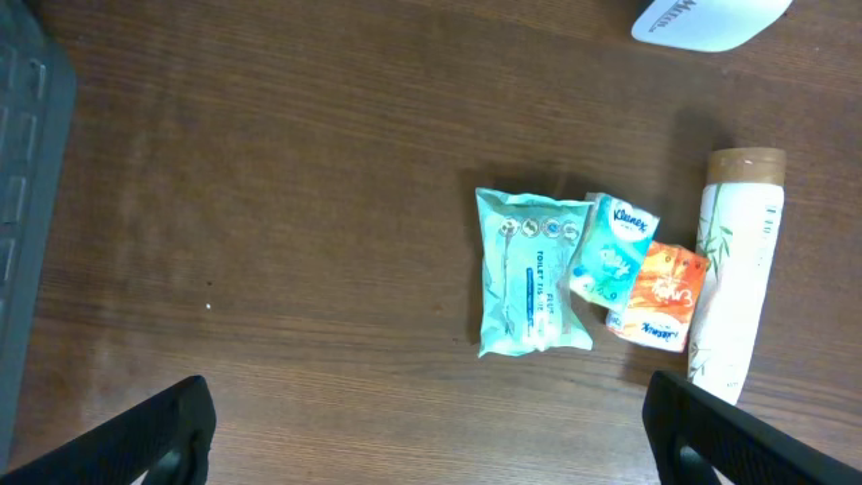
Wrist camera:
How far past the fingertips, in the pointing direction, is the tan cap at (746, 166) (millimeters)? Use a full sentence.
The approach-axis offset between the TCP and the tan cap at (746, 166) is 231 mm.

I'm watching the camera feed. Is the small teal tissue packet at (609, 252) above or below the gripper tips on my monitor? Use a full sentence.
The small teal tissue packet at (609, 252) appears above the gripper tips in the image.

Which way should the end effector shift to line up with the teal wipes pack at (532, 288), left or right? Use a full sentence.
With the gripper as reference, the teal wipes pack at (532, 288) sits to the right.

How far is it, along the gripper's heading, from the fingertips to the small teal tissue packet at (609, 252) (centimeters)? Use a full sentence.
The approach depth from the fingertips to the small teal tissue packet at (609, 252) is about 20.7 cm.

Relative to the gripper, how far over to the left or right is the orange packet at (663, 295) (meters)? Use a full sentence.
For the fingers to line up with the orange packet at (663, 295), the hand should shift 0.172 m right.

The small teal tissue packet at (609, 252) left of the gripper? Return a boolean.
False

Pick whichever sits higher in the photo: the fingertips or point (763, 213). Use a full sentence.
In the photo, point (763, 213) appears higher than the fingertips.

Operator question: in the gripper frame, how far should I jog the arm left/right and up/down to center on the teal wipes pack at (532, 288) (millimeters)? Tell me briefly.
You'd move 71 mm right and 93 mm down.

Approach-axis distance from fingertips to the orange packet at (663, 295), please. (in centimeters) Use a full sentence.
Looking down the gripper's axis, the fingertips are behind the orange packet at (663, 295) by 20.4 cm.

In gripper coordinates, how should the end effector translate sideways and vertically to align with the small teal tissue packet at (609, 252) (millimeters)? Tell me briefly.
Shift 127 mm right and 71 mm down.

